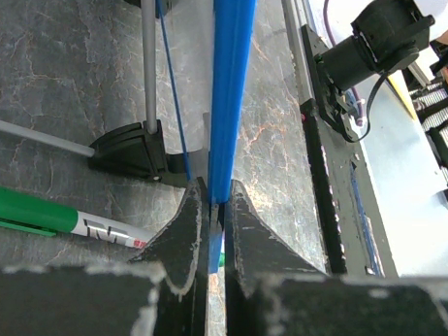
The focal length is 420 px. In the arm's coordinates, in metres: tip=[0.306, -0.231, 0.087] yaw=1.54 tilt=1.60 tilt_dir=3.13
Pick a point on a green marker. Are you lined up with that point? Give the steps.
Green marker: at (11, 210)
Spot straight below the gripper: (95, 262)
Gap right in the picture ≈ -0.046 m
Gap up in the picture ≈ 0.005 m
Picture right, in the arm's axes = (cos(yaw), sin(yaw)) = (cos(1.54), sin(1.54)) = (0.031, 1.000)
Picture up, in the arm's axes = (-sin(yaw), cos(yaw)) = (-1.000, 0.031)
Move = gap right * picture right + gap up * picture up = -0.046 * (0.031, 1.000) + 0.005 * (-1.000, 0.031) = (-0.006, -0.046) m
Target = tip + move = (0.306, -0.231) + (-0.006, -0.046) = (0.300, -0.277) m
Distance to move = sqrt((-0.006)^2 + (-0.046)^2) = 0.046 m
Lined up (within 0.02 m)? 0.046 >= 0.02, so no
